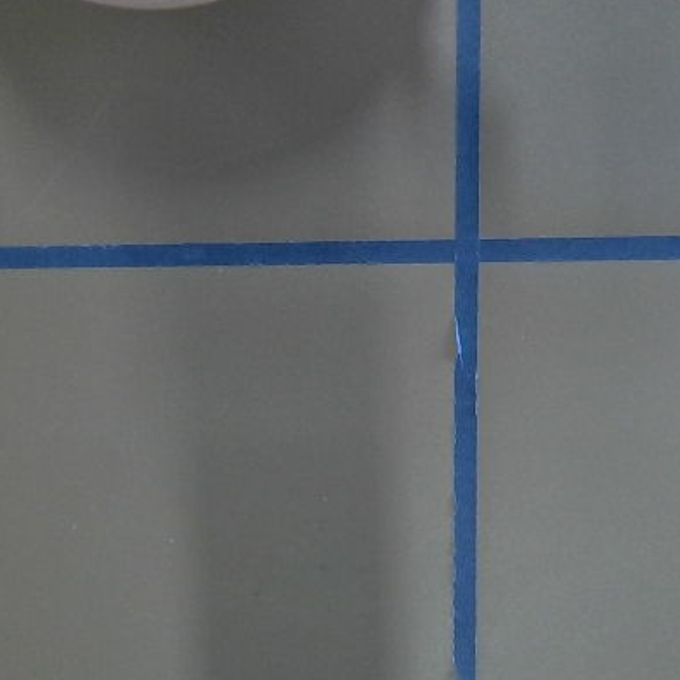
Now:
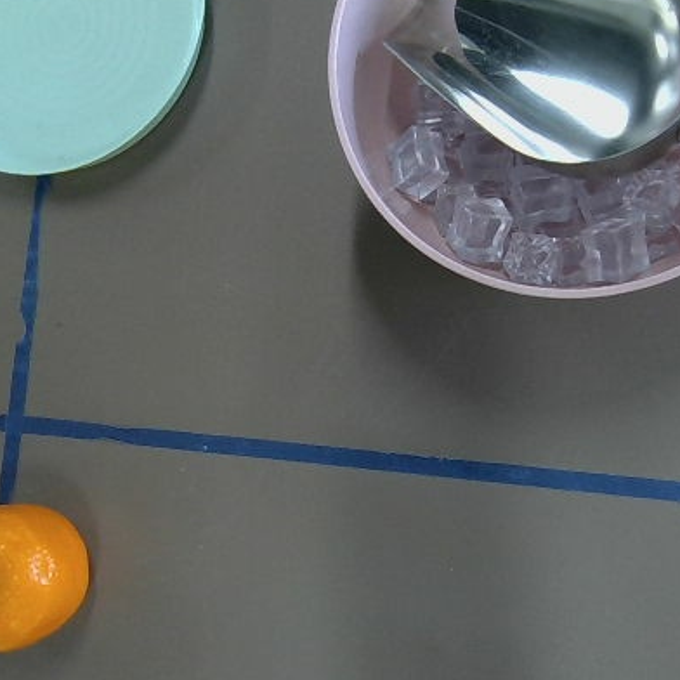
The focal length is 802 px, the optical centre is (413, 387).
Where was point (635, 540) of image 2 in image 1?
[325, 313]
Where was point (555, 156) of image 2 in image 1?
out of view
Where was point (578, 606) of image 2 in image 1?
[271, 393]
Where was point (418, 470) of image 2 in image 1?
[82, 263]
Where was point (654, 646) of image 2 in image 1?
[356, 426]
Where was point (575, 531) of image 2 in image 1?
[259, 311]
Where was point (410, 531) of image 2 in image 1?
[80, 333]
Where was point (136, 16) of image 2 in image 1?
out of view
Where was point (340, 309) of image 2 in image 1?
out of view
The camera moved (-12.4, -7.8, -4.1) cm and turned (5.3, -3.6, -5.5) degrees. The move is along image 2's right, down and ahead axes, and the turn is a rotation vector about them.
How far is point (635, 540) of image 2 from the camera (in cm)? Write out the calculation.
Match in image 1: (325, 313)
Lens distortion: small
With the camera's turn undone = (325, 313) rotated by (-5.3, 3.6, 5.5) degrees = (380, 382)
Parallax in x = 380 - 635 = -255 px
Pixels from centre = 380 - 413 = -33 px
Depth = (focal length · move right - pixels from centre · move ahead) / parallax = (802 · (-12.4) - (-33) · (-4.1)) / (-255) = (-9944.8 - 135.3) / (-255) = -10080.1 / (-255) = 39.5 cm
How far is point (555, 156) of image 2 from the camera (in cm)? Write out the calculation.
Match in image 1: out of view, so can't triangulate
Depth by eye ≈ 31.9 cm
